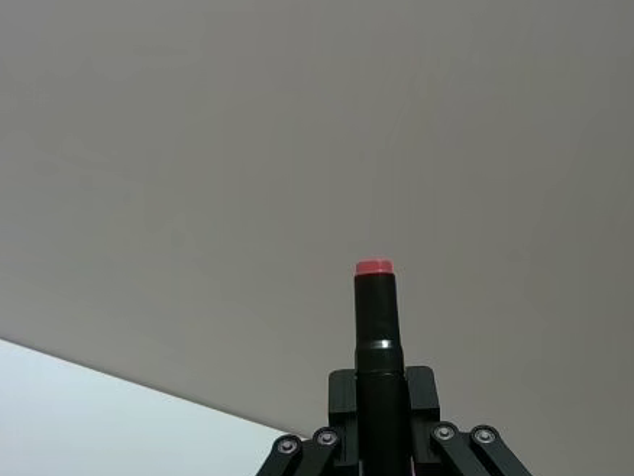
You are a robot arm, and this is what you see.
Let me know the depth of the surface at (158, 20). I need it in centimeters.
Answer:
35.8 centimetres
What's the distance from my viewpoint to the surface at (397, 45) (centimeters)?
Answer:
31.4 centimetres
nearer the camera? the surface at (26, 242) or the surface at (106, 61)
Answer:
The surface at (106, 61)
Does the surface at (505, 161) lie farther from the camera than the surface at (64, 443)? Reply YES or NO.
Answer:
NO
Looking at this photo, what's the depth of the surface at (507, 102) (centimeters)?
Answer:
30.4 centimetres
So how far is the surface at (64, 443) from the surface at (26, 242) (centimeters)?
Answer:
15.6 centimetres
